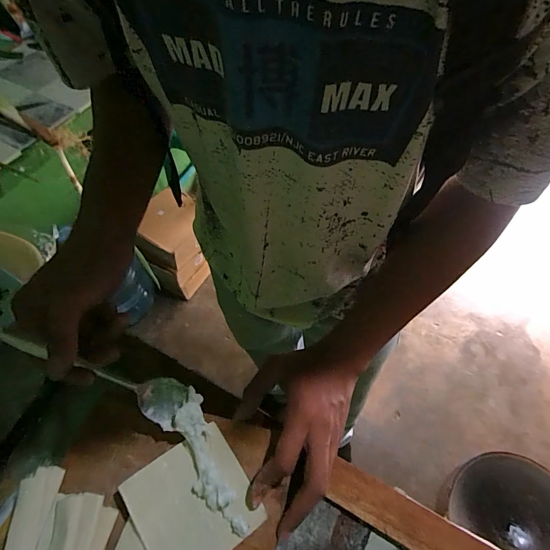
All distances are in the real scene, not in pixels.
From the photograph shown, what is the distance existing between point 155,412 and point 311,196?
248 millimetres

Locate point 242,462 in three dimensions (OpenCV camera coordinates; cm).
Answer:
(-3.1, 18.0, 33.6)

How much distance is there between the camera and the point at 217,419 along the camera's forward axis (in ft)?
1.16

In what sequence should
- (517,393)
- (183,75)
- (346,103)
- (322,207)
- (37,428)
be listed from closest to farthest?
1. (346,103)
2. (183,75)
3. (322,207)
4. (37,428)
5. (517,393)

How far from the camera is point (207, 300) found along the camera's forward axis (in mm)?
1416

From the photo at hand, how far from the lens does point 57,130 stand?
650 millimetres

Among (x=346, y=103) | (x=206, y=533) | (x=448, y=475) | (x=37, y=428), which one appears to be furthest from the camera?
(x=448, y=475)

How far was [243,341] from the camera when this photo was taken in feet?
2.81

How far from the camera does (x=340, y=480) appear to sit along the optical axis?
0.34 metres

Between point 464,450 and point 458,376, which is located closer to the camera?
point 464,450

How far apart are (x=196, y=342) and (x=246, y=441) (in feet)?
3.27

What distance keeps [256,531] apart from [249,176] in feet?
0.99

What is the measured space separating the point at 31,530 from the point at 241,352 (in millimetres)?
984

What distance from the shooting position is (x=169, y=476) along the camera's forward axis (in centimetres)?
33.1

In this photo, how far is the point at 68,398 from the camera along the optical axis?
0.39m

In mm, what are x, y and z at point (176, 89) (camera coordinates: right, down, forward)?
(-70, -133, 254)

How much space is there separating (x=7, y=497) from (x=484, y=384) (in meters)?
1.32

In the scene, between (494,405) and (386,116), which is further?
(494,405)

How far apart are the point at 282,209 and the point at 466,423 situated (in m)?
1.19

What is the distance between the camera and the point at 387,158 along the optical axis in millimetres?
242

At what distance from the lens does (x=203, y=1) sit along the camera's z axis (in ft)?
0.60

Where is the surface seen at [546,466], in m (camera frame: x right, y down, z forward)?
(0.841, 0.593, 1.032)

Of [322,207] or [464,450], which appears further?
[464,450]
